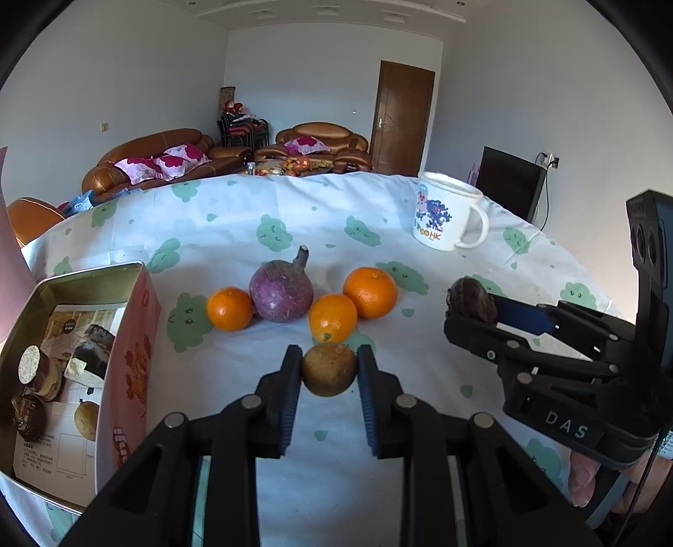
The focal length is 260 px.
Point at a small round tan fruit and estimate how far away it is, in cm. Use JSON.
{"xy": [328, 365], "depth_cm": 10.4}
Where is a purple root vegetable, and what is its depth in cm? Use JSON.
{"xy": [281, 289], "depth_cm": 18.1}
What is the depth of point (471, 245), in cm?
31.9
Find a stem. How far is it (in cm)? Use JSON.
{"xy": [302, 257], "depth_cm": 19.2}
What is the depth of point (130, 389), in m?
0.113
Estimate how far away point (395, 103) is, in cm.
321.3
